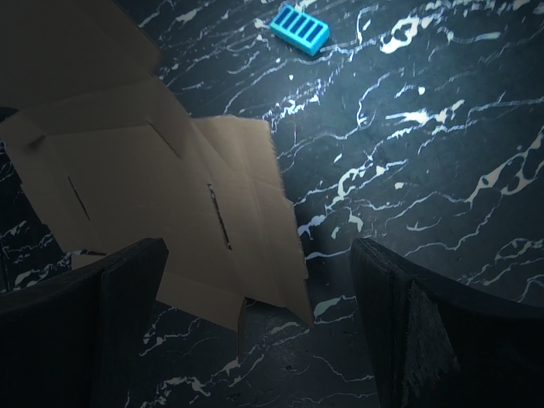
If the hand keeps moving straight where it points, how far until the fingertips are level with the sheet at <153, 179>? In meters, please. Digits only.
0.083
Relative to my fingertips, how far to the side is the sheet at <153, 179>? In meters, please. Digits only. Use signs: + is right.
-0.074
